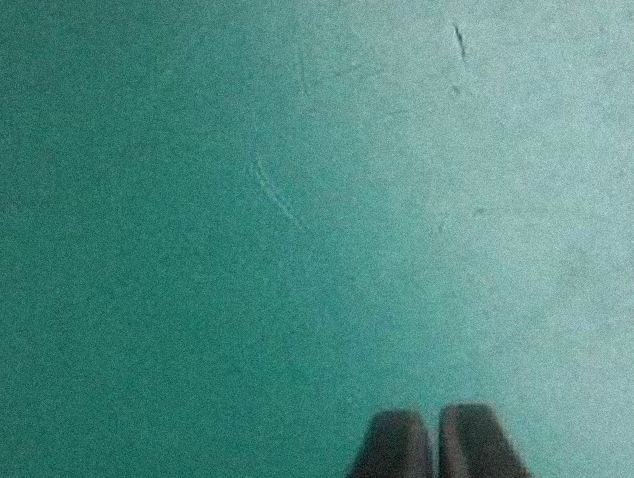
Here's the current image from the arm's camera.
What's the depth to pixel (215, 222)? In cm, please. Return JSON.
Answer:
{"estimate_cm": 22.6}
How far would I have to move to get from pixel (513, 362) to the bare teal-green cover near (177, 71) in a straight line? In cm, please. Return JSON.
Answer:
{"estimate_cm": 9.9}
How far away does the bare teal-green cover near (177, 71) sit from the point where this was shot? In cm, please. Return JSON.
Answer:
{"estimate_cm": 23.8}
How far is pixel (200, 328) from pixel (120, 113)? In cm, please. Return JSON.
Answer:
{"estimate_cm": 5.3}
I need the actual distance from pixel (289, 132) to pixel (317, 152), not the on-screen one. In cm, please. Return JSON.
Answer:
{"estimate_cm": 0.8}
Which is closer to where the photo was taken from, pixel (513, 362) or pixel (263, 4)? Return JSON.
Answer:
{"estimate": "pixel (513, 362)"}
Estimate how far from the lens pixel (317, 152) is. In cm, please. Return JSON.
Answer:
{"estimate_cm": 22.5}
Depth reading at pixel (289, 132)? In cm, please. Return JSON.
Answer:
{"estimate_cm": 22.8}
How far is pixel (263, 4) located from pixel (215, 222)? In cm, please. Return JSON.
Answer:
{"estimate_cm": 5.2}
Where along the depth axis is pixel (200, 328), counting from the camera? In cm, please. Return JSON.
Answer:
{"estimate_cm": 22.0}
